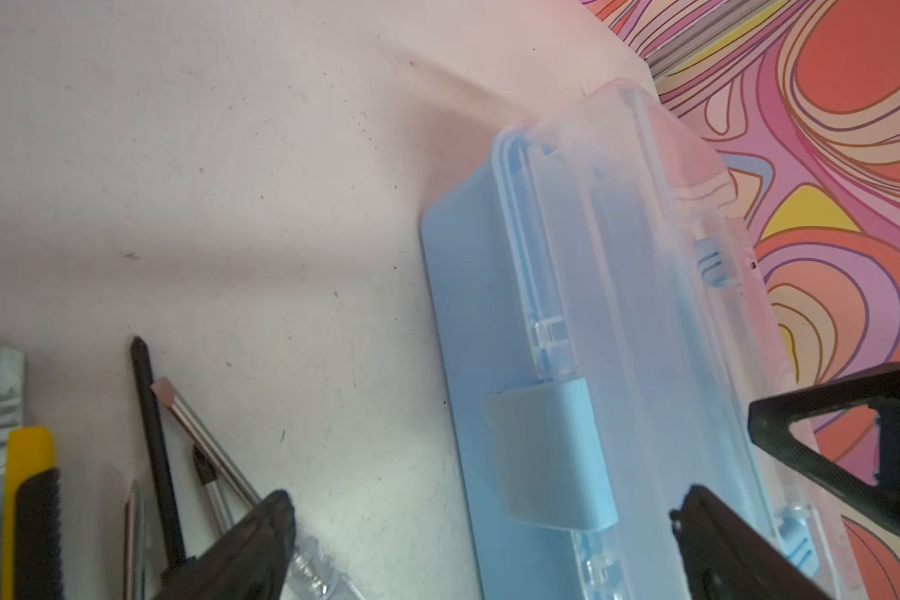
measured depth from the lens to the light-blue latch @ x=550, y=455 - 149 mm
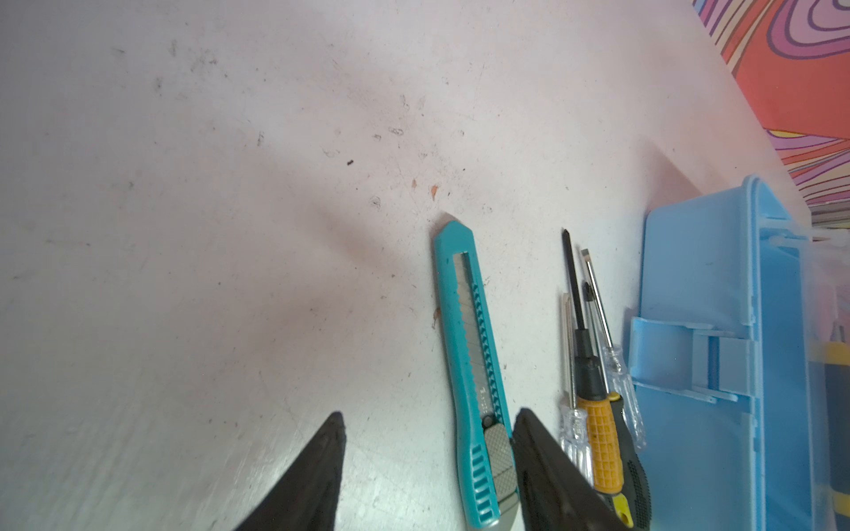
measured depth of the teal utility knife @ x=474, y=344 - 161 mm
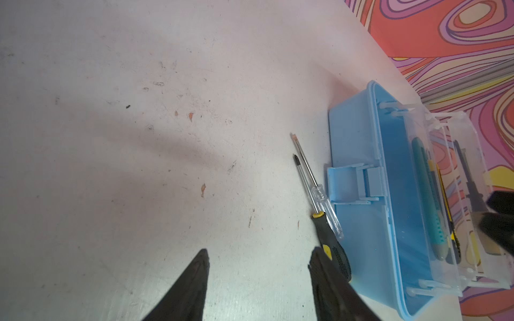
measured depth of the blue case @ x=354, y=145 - 249 mm
